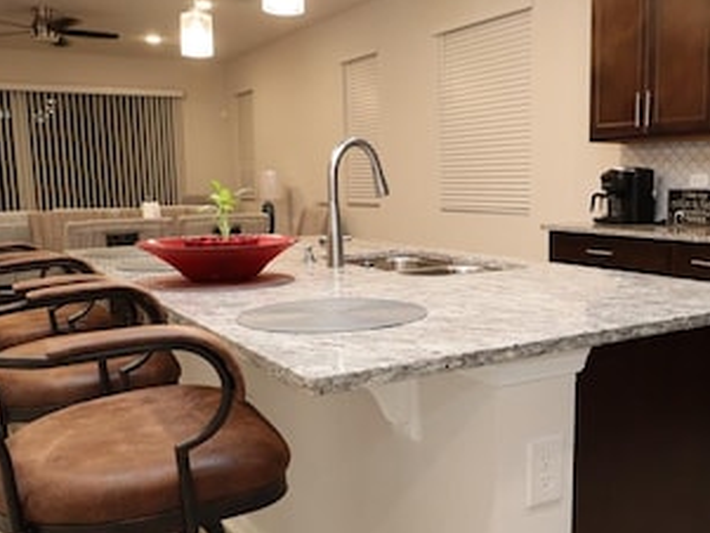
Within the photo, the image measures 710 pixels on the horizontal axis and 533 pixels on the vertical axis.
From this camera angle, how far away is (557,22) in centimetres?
459

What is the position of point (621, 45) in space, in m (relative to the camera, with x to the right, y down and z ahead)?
(1.39, -1.14, 3.86)

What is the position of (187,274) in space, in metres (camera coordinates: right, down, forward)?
(-0.43, 0.03, 2.06)

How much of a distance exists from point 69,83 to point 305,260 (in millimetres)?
7905

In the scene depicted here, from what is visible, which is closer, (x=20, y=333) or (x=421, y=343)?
(x=421, y=343)

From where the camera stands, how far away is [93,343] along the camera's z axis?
1.18 m

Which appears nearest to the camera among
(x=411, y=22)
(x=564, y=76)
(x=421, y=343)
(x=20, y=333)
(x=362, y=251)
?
(x=421, y=343)

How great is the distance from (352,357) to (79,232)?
173 inches

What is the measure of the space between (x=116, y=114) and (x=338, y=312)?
29.9 ft

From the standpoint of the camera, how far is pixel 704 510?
159 centimetres

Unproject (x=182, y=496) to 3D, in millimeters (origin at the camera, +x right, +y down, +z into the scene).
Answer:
(-258, 353, 1186)

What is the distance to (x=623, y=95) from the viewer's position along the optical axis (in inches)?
152

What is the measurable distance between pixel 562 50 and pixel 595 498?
370 cm

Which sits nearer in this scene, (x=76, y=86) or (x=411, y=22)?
(x=411, y=22)

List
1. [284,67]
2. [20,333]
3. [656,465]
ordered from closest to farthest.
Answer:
1. [656,465]
2. [20,333]
3. [284,67]

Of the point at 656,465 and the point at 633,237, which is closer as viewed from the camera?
the point at 656,465

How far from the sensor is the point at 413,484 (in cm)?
150

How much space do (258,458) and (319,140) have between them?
6.54 m

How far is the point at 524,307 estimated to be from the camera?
1509mm

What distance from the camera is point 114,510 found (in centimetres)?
118

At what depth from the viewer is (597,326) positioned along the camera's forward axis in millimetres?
1277

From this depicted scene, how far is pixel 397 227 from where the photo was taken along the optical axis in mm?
6531

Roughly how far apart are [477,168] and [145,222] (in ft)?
7.44
